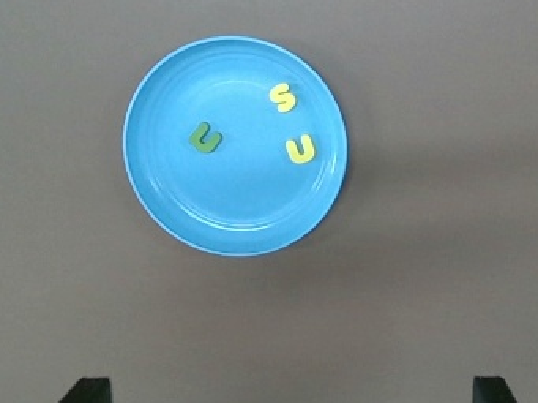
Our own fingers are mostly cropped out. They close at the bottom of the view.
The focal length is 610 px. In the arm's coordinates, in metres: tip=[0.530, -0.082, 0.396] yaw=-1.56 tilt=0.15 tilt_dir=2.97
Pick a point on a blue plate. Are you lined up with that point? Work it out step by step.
Blue plate: pixel (235, 152)
Going straight down, the gripper lands at: (332, 126)
Offset right in the picture ≈ -0.089 m
Offset up in the picture ≈ -0.024 m
Picture right, in the arm's axes = (cos(yaw), sin(yaw)) = (cos(-1.56), sin(-1.56)) = (0.011, -1.000)
Picture up, in the arm's axes = (-sin(yaw), cos(yaw)) = (1.000, 0.011)
Move = offset right × picture right + offset up × picture up = -0.089 × (0.011, -1.000) + (-0.024) × (1.000, 0.011) = (-0.025, 0.089) m
Goal = tip + move = (0.530, -0.082) + (-0.025, 0.089) = (0.505, 0.007) m
Length of the move = √((-0.025)² + 0.089²) = 0.092 m
Lined up (within 0.02 m)? 0.092 ≥ 0.02, so no
